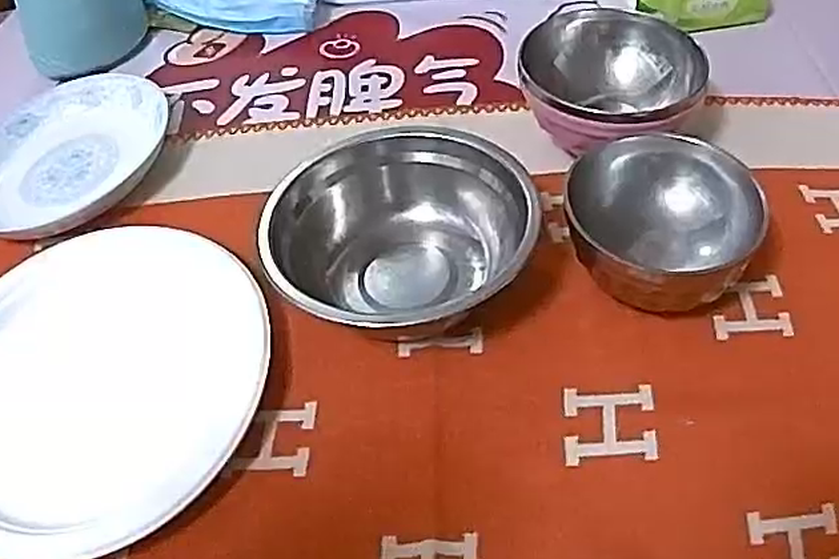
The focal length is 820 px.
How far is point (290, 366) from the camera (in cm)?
43.5
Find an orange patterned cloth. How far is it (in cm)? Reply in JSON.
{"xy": [731, 451], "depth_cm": 38.9}
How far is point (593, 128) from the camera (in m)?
0.464
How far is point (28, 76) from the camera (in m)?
0.658
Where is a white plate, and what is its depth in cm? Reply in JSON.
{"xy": [92, 391], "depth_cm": 42.7}
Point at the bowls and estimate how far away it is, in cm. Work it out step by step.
Pixel: (401, 228)
Opposite edges: (259, 246), (542, 215)
Size in the image = √((542 − 259)² + (246 − 215)²) = 285 px
Actual size ≈ 15.2 cm
Distance = focal length × actual size / size in the image = 820 × 15.2 / 285 = 43.7 cm
